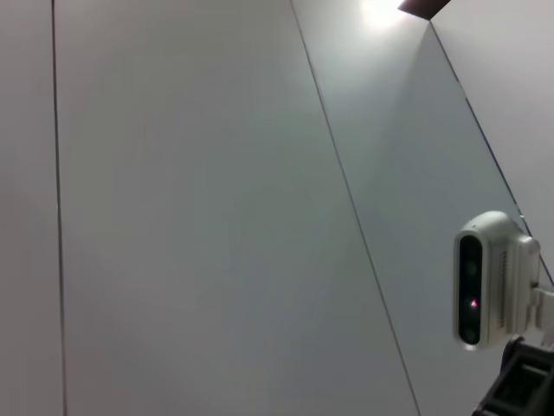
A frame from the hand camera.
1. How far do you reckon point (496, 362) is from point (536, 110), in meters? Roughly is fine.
Taking depth into account, point (496, 362) and point (536, 110) are 0.46 meters apart.
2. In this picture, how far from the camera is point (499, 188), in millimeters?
Point (499, 188) sits 959 millimeters from the camera.
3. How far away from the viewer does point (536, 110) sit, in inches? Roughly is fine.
Point (536, 110) has a depth from the camera of 37 inches.
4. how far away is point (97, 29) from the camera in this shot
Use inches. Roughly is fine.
The z-distance from the camera to point (97, 29) is 26 inches.
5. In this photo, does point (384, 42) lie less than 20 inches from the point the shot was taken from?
no
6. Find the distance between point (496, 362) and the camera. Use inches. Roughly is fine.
Relative to the camera, point (496, 362) sits at a depth of 30 inches.
